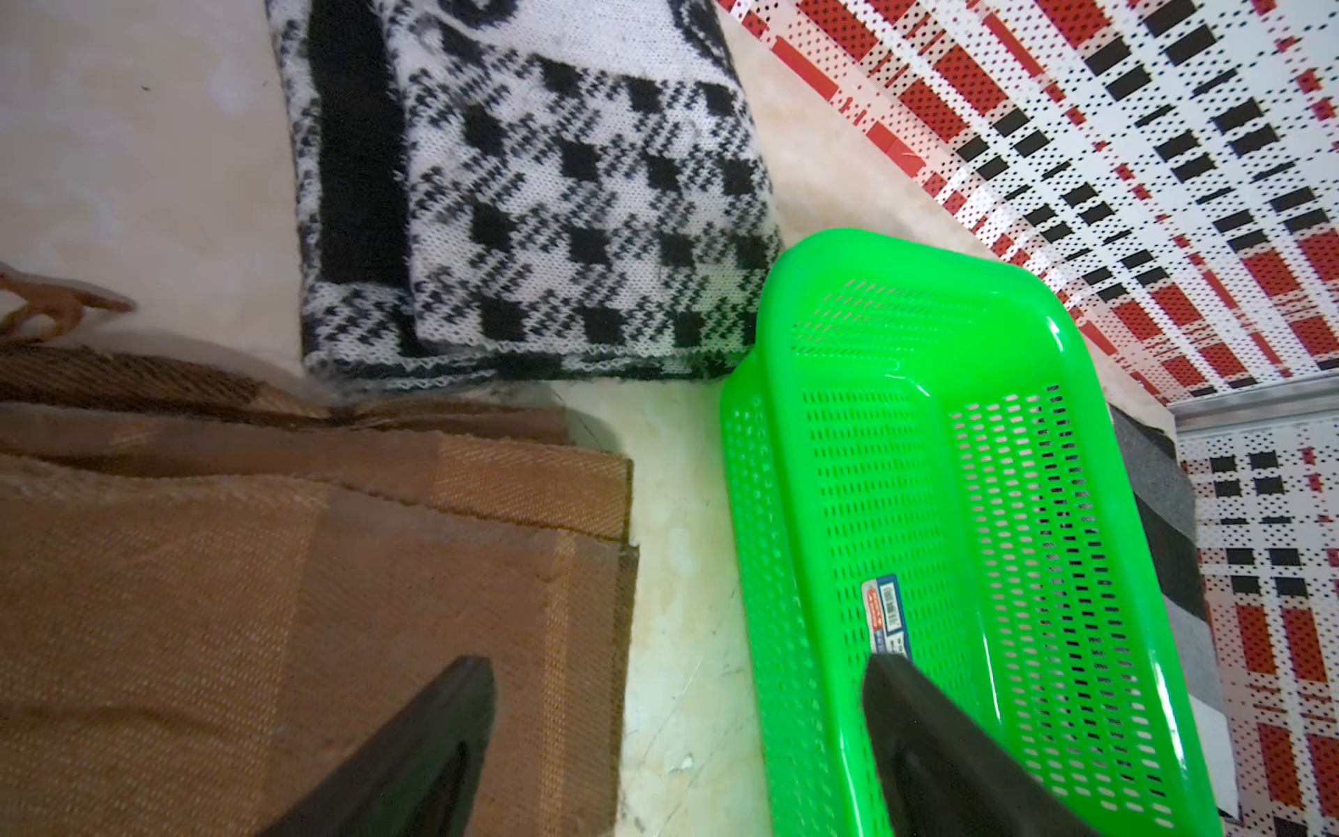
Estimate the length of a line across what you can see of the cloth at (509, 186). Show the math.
Real size ≈ 21.6 cm
Opposite edges: (297, 196), (766, 176)
Size in the image = √((766 − 297)² + (196 − 176)²) = 469 px
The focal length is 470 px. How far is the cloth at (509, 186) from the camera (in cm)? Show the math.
Depth = focal length × real size / size in the image = 470 × 21.6 / 469 = 21.6 cm
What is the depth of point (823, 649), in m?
0.168
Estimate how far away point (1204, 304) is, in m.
0.507
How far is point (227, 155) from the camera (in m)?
0.193
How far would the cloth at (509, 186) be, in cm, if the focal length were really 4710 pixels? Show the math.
Depth = focal length × real size / size in the image = 4710 × 21.6 / 469 = 216.9 cm
